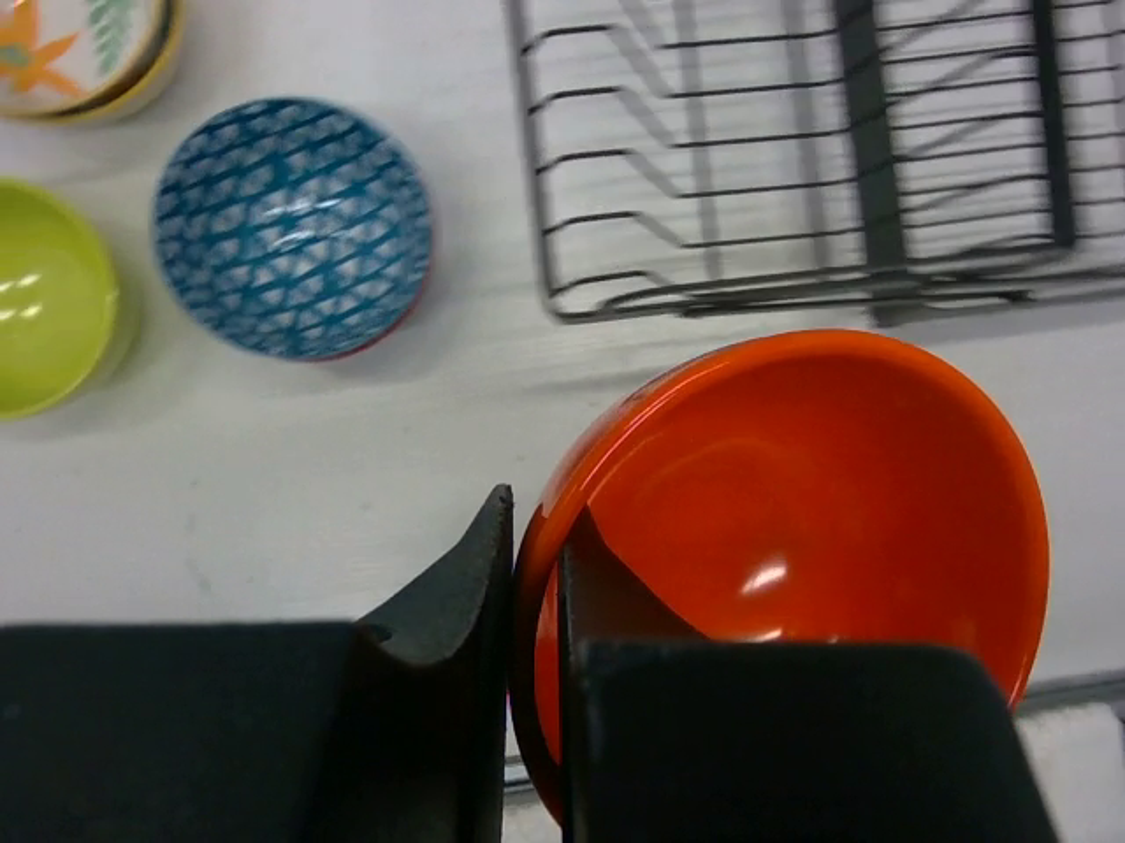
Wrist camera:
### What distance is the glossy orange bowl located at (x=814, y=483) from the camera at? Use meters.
0.157 m

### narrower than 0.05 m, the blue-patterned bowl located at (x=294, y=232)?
no

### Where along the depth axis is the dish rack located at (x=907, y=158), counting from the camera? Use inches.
13.8 in

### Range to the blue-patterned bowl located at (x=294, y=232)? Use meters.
0.345 m

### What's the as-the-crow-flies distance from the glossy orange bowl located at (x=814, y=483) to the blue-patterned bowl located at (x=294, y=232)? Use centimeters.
29.4 cm

